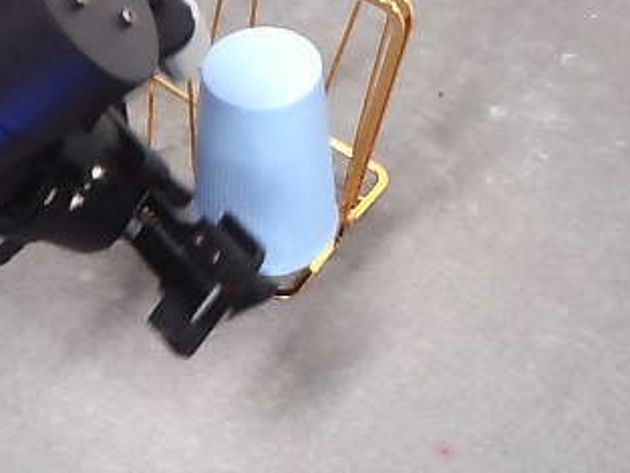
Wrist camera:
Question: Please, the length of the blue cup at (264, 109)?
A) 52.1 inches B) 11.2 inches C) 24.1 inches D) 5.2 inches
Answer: D

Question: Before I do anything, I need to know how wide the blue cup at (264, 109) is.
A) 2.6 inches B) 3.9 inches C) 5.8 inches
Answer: A

